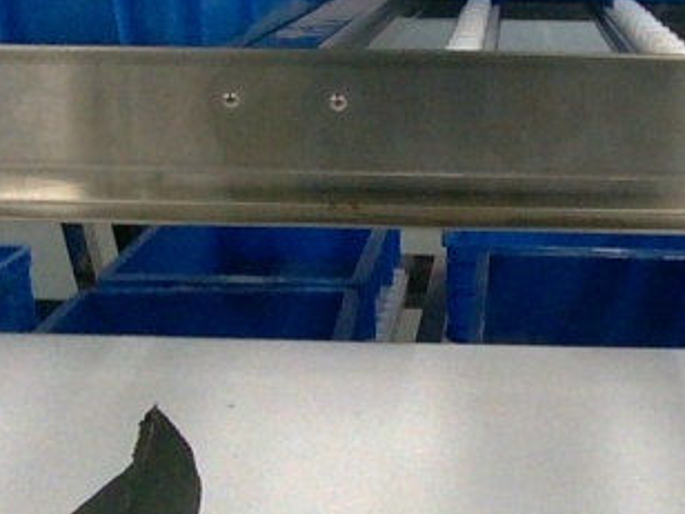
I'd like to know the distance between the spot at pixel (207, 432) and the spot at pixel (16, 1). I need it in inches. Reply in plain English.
I get 9.7 in.

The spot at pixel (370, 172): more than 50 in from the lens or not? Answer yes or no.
No

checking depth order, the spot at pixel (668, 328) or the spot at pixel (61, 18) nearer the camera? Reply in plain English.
The spot at pixel (61, 18) is nearer the lens.

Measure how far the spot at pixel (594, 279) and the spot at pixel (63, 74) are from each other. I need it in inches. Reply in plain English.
Estimated: 32.6 in.

